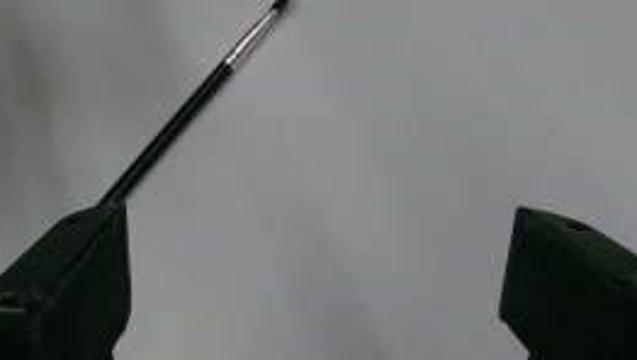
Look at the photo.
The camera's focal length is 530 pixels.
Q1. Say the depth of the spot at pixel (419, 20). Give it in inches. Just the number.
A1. 11.0

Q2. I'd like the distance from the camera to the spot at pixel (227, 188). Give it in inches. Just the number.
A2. 9.3

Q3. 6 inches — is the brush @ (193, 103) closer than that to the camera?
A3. no

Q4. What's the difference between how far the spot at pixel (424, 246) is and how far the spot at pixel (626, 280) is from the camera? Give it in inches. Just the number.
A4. 5.9

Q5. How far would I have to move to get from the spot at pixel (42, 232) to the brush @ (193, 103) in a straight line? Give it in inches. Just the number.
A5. 3.6

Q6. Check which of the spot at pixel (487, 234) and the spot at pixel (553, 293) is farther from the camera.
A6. spot at pixel (487, 234)

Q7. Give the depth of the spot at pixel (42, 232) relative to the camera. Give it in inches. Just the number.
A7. 8.8

